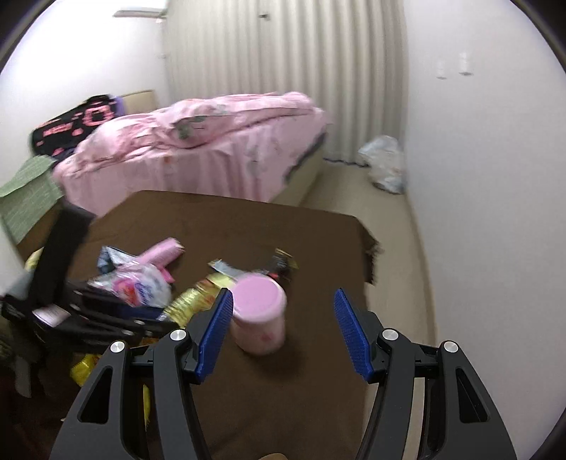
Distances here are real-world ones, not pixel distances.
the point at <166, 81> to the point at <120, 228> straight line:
294 centimeters
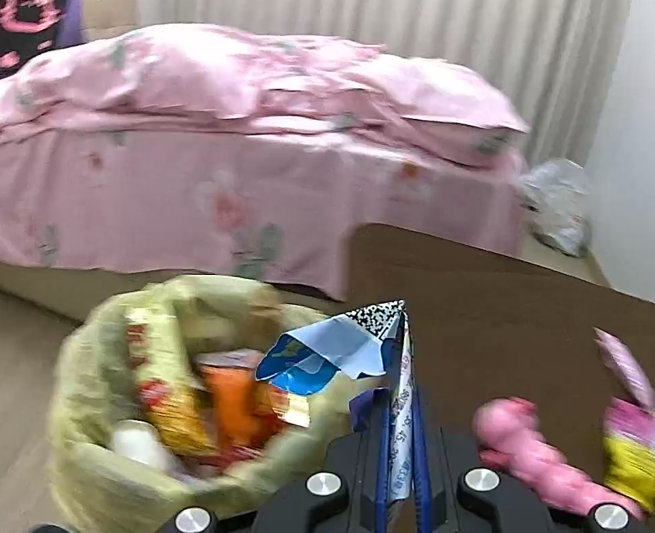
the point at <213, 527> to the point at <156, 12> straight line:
301 centimeters
